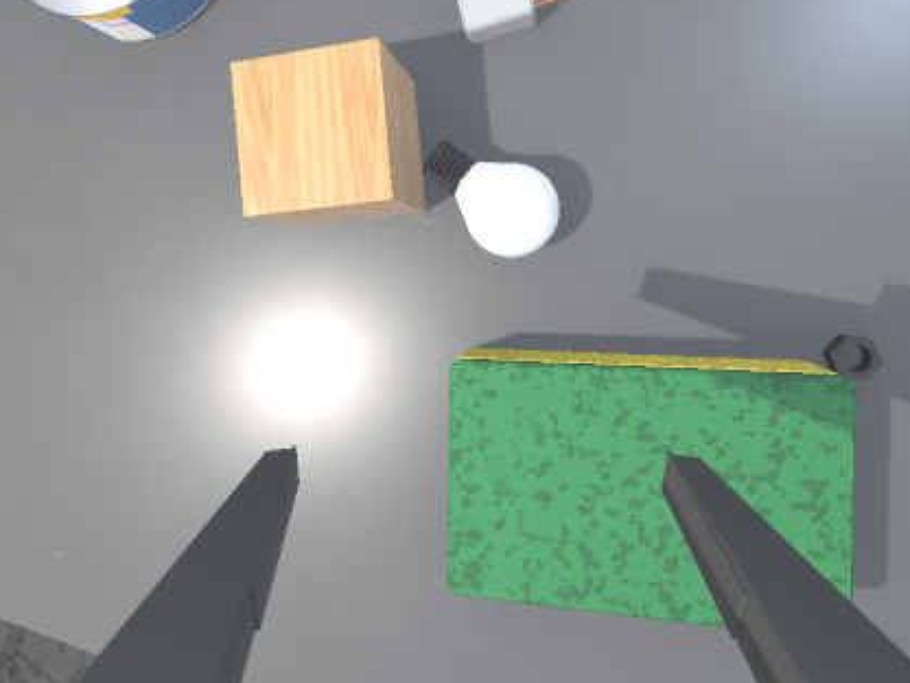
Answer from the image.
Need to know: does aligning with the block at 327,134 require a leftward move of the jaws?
yes
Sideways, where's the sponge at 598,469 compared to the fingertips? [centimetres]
4.2 centimetres right
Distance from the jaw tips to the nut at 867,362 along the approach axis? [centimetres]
8.5 centimetres
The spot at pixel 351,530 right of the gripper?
no
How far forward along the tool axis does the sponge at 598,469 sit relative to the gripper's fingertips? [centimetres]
6.4 centimetres
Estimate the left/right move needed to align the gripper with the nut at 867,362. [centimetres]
12.8 centimetres right
